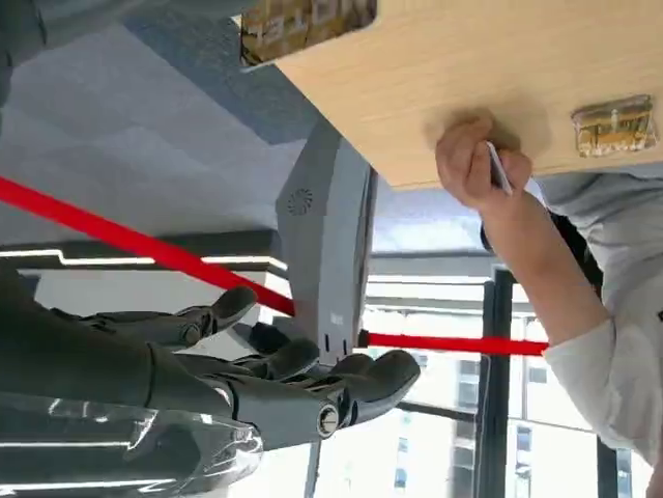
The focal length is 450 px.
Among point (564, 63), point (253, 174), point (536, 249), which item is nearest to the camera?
point (564, 63)

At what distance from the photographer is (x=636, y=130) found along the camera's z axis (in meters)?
0.438

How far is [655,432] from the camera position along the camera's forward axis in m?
0.668

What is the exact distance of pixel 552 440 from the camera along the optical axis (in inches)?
115.68

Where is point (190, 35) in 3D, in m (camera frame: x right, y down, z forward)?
(-0.479, -0.721, 1.478)

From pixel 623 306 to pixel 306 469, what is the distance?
3286 mm

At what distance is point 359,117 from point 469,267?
10.375ft

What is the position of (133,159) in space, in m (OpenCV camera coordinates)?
(-1.096, -0.496, 2.389)

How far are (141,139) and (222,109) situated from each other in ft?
1.916

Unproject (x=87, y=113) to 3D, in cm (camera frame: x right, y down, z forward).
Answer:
(-113.8, -63.2, 199.5)

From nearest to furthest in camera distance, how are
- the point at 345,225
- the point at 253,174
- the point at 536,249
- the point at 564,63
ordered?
the point at 564,63
the point at 536,249
the point at 345,225
the point at 253,174

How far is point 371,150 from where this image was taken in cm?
53.8

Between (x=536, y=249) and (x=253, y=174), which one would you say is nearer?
(x=536, y=249)

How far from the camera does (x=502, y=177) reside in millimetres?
432

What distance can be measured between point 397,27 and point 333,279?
3.301 ft

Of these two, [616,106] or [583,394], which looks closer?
[616,106]

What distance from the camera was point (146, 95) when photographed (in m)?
1.827

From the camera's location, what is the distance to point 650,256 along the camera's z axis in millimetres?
757

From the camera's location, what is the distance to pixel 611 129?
1.449 feet

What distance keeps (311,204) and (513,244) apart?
0.786 meters

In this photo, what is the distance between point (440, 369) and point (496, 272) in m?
0.850

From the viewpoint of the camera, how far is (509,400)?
310.4 centimetres

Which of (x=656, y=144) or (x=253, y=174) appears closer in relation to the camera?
(x=656, y=144)
